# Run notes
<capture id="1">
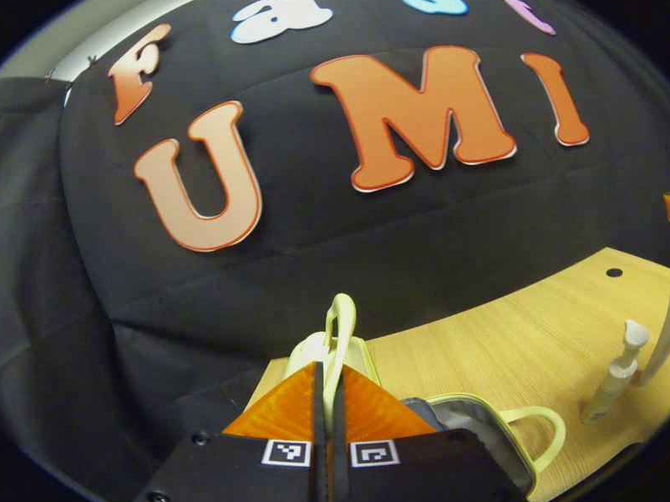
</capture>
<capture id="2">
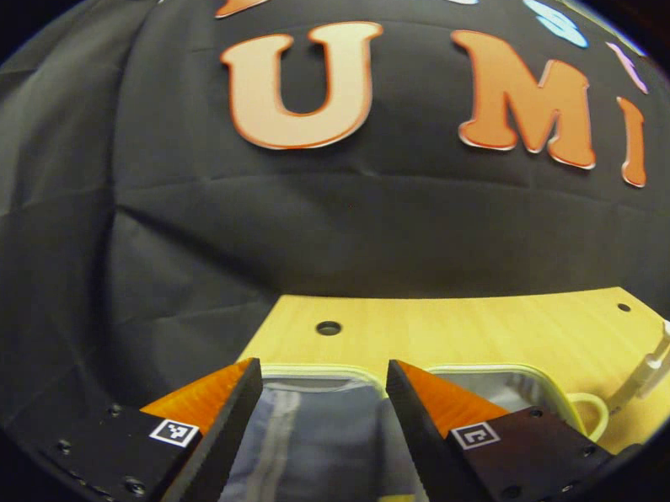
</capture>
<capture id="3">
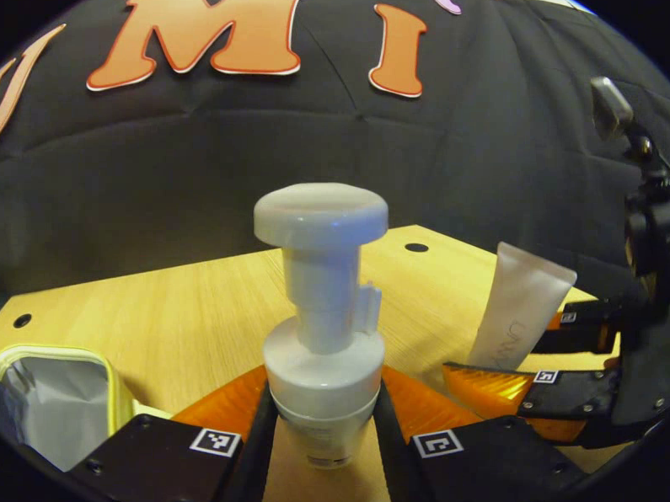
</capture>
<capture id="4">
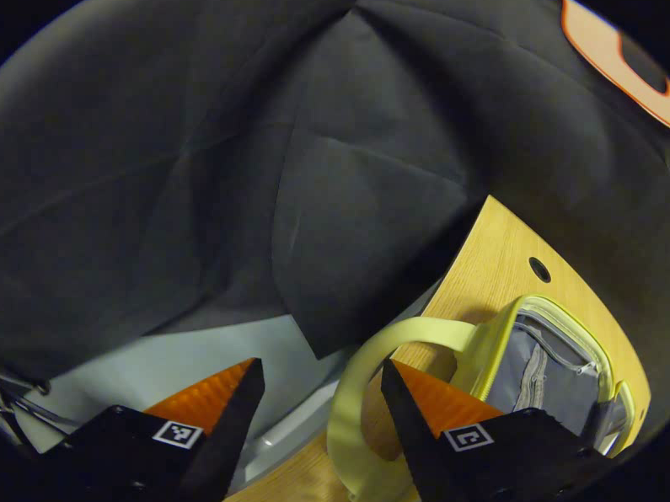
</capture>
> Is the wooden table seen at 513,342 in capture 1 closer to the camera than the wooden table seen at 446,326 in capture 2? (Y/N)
Y
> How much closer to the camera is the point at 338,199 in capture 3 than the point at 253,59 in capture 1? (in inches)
14.2 inches
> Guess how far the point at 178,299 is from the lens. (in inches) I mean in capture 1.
24.3 inches
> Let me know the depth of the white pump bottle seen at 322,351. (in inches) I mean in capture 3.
3.7 inches
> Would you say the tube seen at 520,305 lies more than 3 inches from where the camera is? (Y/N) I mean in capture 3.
Y
